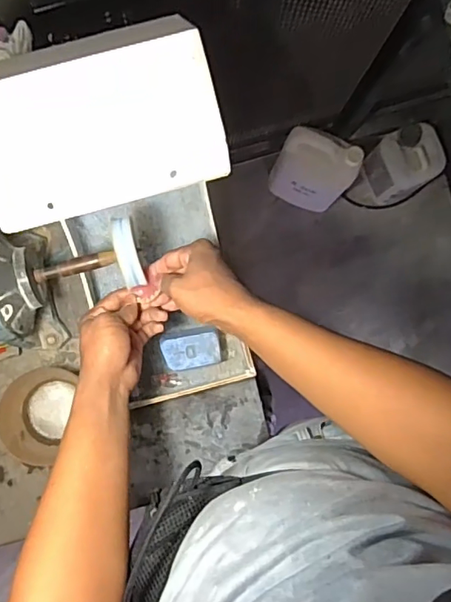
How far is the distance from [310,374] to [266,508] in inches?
5.22

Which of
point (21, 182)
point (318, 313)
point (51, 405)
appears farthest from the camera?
point (318, 313)

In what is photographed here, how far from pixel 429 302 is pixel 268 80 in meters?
0.71

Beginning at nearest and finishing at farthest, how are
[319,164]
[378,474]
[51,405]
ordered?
[378,474]
[51,405]
[319,164]

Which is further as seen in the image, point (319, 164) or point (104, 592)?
point (319, 164)

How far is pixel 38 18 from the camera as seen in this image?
2.151 feet

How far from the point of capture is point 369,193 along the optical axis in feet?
4.75

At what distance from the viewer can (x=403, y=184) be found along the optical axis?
1356 mm

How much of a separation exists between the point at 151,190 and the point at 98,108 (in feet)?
0.25

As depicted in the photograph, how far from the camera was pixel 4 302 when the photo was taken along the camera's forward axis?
55.5cm

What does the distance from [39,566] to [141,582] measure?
0.10 meters

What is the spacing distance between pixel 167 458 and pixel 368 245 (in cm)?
97.7

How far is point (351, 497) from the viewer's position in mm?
403

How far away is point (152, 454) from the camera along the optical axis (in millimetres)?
710

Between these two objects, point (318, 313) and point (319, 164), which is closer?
point (319, 164)

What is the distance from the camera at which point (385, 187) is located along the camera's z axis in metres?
1.40

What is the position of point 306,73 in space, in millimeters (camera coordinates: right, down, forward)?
(175, -496, 1216)

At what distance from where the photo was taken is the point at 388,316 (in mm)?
1448

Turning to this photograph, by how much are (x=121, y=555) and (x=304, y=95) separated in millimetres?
1113

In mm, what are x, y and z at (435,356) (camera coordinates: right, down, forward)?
(563, 152, 1438)

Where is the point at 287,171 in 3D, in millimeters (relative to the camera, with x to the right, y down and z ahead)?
(145, -304, 1288)

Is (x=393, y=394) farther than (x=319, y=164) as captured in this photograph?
No

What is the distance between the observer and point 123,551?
451 millimetres
